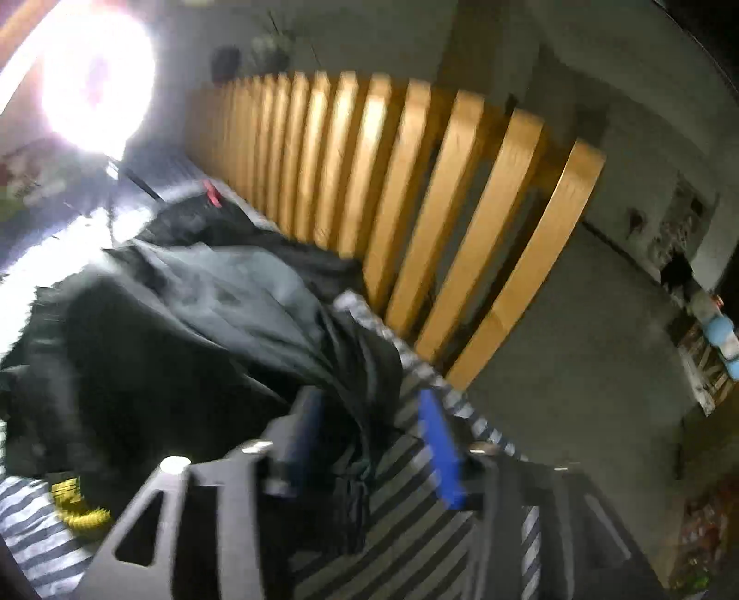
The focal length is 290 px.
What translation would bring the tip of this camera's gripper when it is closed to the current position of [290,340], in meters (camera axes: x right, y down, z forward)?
(-0.058, -0.022, 0.066)

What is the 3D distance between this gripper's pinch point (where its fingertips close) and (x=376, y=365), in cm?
10.3

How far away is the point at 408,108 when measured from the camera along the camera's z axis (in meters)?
0.23

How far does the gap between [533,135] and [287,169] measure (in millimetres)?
371

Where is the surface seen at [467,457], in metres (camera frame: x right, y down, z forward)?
(0.029, 0.041, 0.074)

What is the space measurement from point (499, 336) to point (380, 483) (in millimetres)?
170

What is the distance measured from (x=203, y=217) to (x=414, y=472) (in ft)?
1.51

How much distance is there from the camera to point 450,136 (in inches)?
8.19

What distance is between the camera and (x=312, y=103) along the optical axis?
30.1 centimetres

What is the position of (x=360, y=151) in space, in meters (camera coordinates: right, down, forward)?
(-0.013, -0.198, 0.293)

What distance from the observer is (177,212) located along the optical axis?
407 mm

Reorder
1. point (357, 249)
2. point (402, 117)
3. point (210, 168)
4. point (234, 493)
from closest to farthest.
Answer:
point (234, 493)
point (402, 117)
point (357, 249)
point (210, 168)

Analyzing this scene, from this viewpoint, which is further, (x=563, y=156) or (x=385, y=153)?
(x=385, y=153)

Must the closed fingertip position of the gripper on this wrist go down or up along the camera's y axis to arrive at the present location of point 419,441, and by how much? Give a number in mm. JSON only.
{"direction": "down", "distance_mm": 74}

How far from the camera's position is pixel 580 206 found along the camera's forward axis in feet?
0.52

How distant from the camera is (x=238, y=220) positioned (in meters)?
0.37

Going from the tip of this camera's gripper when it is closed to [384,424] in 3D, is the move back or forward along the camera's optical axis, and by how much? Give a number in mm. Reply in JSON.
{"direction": "forward", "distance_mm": 96}

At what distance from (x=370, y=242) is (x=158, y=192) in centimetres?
59.6

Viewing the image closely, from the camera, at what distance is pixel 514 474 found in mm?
63

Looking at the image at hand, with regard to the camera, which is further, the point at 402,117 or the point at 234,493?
the point at 402,117

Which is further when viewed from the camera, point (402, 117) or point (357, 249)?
point (357, 249)

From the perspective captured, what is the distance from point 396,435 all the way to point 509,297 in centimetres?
15.8

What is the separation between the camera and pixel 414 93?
0.694ft

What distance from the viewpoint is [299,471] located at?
0.226ft

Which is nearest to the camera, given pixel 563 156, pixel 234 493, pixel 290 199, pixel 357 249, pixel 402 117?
pixel 234 493

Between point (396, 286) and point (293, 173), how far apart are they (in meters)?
0.25

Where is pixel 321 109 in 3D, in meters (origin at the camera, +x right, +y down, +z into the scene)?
(-0.065, -0.277, 0.294)
